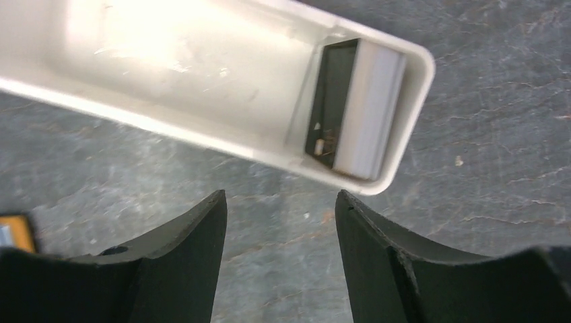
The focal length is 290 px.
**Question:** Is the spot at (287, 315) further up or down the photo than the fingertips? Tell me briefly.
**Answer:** In the photo, the spot at (287, 315) appears further down.

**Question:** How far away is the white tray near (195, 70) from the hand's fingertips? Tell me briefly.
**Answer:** Around 5.2 inches to the white tray.

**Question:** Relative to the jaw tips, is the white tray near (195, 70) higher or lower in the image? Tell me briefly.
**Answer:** In the image, the white tray near (195, 70) appears higher than the jaw tips.

